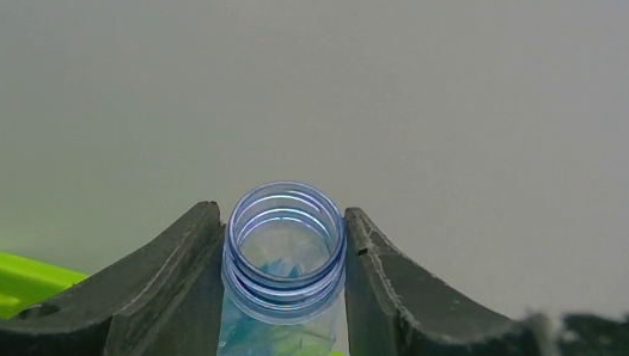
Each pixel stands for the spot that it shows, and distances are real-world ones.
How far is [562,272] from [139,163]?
352 millimetres

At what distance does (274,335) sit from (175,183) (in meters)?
0.229

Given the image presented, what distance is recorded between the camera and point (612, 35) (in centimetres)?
37.7

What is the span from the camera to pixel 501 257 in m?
0.425

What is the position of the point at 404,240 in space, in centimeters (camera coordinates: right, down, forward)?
(7.0, 4.8, 40.6)

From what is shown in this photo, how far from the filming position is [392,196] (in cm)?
39.1

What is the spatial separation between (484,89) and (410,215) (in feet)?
0.355

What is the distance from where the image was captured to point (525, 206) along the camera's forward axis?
0.412 metres

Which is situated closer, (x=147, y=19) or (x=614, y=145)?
(x=147, y=19)

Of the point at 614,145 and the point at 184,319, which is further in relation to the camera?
the point at 614,145

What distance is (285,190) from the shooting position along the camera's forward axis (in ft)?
0.437

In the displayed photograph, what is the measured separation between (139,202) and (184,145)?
5.2 cm

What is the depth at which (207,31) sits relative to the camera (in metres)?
0.315

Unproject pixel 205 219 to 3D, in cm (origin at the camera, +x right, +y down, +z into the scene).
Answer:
(-2.7, 1.0, 12.6)

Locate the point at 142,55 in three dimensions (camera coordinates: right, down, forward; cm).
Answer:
(-10.6, -7.6, 31.3)

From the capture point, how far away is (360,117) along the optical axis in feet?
1.191

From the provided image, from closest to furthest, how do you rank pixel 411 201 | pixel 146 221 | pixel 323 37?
pixel 323 37
pixel 146 221
pixel 411 201

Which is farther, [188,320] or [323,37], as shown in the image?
[323,37]

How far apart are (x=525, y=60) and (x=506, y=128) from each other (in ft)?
0.167

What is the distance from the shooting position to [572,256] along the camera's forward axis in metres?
0.440

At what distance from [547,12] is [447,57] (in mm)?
77

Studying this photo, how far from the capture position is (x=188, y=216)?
13.0cm

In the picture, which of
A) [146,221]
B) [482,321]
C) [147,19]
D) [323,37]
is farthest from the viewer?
[146,221]
